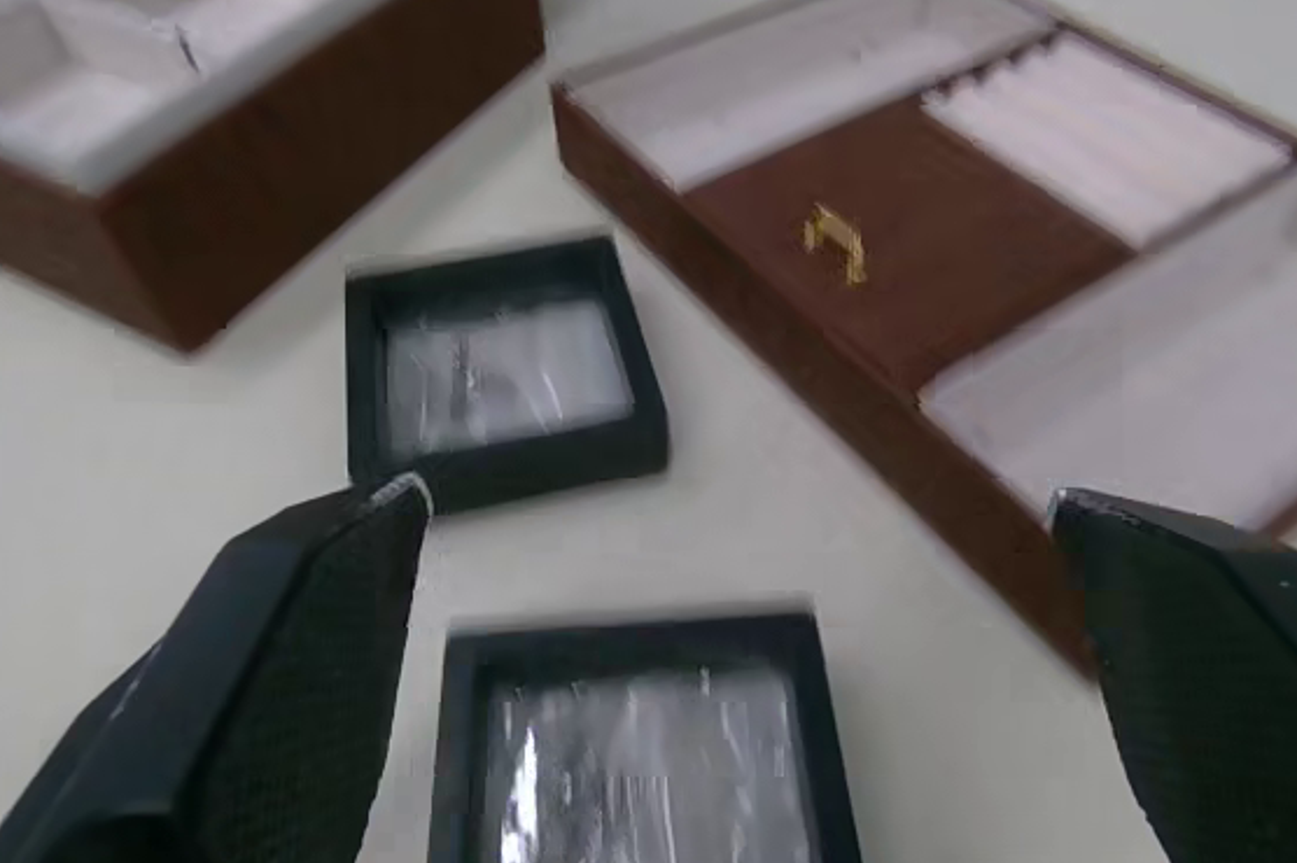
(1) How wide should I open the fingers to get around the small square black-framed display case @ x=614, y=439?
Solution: I'd estimate 6.5 centimeters.
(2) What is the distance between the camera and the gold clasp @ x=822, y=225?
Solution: That's 22.1 centimeters.
